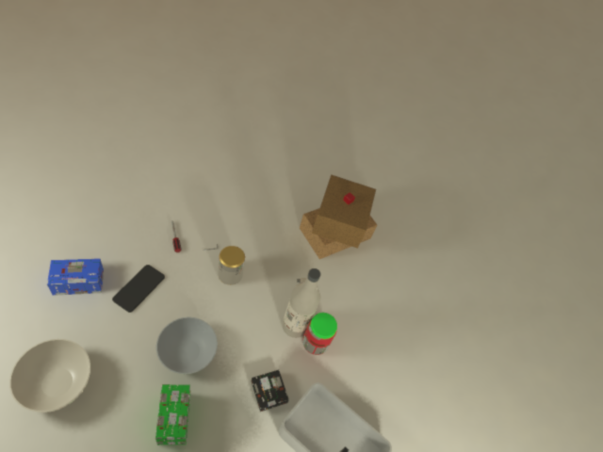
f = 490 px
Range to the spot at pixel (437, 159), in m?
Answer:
Roughly 1.93 meters from the viewpoint.
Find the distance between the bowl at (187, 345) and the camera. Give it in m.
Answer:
About 1.32 meters.
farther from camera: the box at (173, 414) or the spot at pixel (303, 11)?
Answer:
The spot at pixel (303, 11) sits farther back.
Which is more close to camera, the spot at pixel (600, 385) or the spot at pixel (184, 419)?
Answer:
The closer one is the spot at pixel (184, 419).
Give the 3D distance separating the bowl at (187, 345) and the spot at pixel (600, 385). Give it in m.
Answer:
Around 1.23 meters, point to point.
